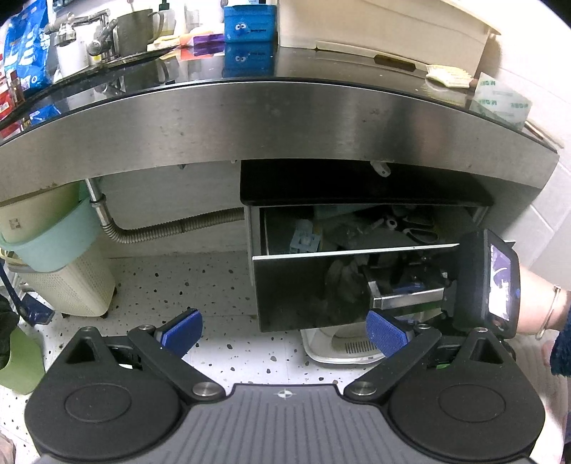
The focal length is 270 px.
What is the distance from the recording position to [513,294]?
0.162 metres

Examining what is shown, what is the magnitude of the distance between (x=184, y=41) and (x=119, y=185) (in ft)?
1.767

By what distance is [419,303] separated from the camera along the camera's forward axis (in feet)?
1.018

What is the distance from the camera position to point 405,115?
0.195m

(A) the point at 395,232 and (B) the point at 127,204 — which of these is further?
(B) the point at 127,204

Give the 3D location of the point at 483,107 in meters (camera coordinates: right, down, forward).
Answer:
(0.241, -0.173, 0.228)

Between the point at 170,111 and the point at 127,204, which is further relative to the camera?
the point at 127,204

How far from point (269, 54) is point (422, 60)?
264 millimetres

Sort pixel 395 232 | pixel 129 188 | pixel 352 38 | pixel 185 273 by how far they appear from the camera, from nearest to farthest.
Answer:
pixel 352 38 < pixel 395 232 < pixel 129 188 < pixel 185 273

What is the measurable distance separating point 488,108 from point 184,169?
761 mm

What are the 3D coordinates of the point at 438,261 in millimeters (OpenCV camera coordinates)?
(184, 18, 289)

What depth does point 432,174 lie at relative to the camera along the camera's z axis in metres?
0.417

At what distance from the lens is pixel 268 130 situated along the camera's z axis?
19.8 cm

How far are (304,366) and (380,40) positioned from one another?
82.1 cm

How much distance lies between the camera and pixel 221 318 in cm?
84.5

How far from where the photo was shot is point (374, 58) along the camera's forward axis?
0.320 metres

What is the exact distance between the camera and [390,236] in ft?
1.322

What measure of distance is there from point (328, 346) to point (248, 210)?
0.432m

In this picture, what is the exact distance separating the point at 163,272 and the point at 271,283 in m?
0.806

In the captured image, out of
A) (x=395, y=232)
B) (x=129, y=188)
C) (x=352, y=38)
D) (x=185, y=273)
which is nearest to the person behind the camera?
(x=352, y=38)

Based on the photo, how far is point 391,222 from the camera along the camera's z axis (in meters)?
0.406

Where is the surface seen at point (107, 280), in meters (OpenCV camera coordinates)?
(-0.618, 0.113, 0.758)

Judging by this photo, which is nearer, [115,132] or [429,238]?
[115,132]
